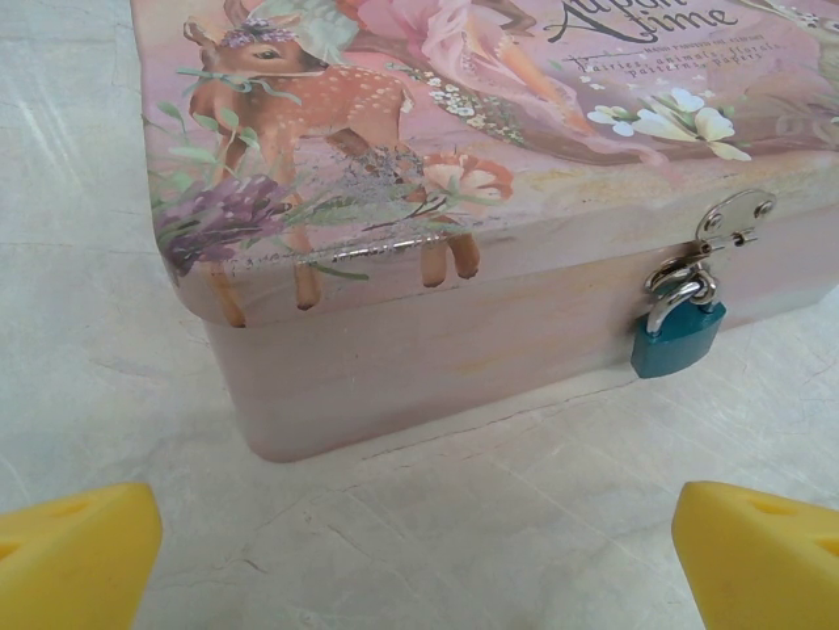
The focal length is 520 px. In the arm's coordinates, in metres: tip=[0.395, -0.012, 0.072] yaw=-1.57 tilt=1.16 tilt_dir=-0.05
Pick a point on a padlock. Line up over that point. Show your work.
Padlock: pixel (674, 335)
Going straight down, the gripper lands at: (392, 584)
Error right in the picture ~ 0.075 m
Error up in the picture ~ 0.056 m
Picture right, in the arm's axes = (cos(yaw), sin(yaw)) = (cos(-1.57), sin(-1.57)) = (0.001, -1.000)
Picture up, in the arm's axes = (-sin(yaw), cos(yaw)) = (1.000, 0.001)
Move = error right * picture right + error up * picture up = 0.075 * (0.001, -1.000) + 0.056 * (1.000, 0.001) = (0.056, -0.075) m
New position = tip + move = (0.395, -0.012) + (0.056, -0.075) = (0.451, -0.087) m
Distance to move = sqrt(0.056**2 + (-0.075)**2) = 0.094 m
Lined up before moving (within 0.02 m)? 0.094 >= 0.02, so no
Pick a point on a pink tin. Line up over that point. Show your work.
Pink tin: pixel (421, 202)
Going straight down, the gripper lands at: (392, 584)
Error right in the picture ~ -0.003 m
Error up in the picture ~ 0.045 m
Picture right, in the arm's axes = (cos(yaw), sin(yaw)) = (cos(-1.57), sin(-1.57)) = (0.001, -1.000)
Picture up, in the arm's axes = (-sin(yaw), cos(yaw)) = (1.000, 0.001)
Move = error right * picture right + error up * picture up = -0.003 * (0.001, -1.000) + 0.045 * (1.000, 0.001) = (0.045, 0.003) m
New position = tip + move = (0.395, -0.012) + (0.045, 0.003) = (0.440, -0.009) m
Distance to move = sqrt(0.045**2 + 0.003**2) = 0.045 m
Lined up before moving (within 0.02 m)? 0.045 >= 0.02, so no
